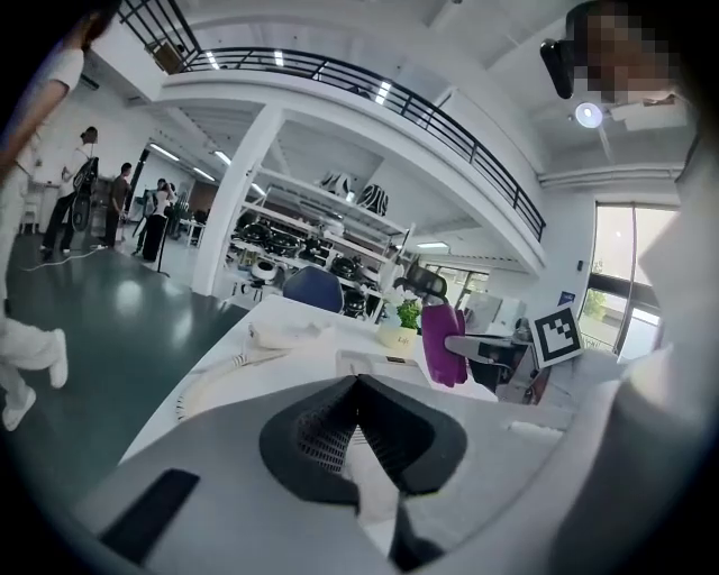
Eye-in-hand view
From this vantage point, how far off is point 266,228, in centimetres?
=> 185.6 cm
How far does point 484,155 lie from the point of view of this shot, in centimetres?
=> 193.0 cm
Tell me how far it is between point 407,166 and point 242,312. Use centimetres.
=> 257.6 cm
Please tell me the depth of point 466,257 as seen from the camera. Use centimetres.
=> 420.2 cm
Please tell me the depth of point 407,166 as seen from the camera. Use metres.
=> 1.733 m
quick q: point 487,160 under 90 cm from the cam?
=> Nope
